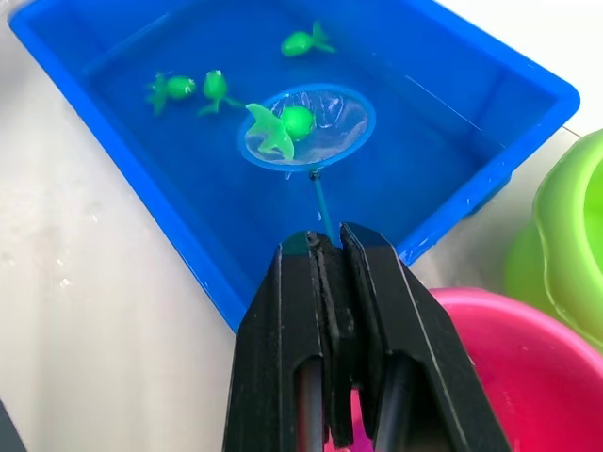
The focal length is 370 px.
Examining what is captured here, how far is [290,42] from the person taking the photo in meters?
0.267

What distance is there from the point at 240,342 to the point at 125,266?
0.672ft

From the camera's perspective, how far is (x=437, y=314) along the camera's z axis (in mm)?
62

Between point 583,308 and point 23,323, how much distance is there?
29.8 cm

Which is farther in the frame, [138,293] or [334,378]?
[138,293]

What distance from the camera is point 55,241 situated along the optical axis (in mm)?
251

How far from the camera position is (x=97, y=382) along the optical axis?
21.1 centimetres

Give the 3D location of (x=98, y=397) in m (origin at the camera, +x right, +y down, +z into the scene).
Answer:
(-0.116, 0.100, 0.207)

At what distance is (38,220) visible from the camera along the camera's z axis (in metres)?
0.259

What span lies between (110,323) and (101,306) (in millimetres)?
14

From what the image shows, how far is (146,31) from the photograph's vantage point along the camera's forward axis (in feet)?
0.971

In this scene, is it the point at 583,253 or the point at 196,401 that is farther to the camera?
the point at 196,401

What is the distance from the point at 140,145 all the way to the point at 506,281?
10.11 inches

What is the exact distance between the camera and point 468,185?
0.537 ft

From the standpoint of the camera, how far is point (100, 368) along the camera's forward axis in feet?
0.701

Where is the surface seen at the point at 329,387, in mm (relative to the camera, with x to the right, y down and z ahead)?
(5, 28, 62)

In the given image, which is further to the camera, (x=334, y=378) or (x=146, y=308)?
(x=146, y=308)

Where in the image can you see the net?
(306,128)
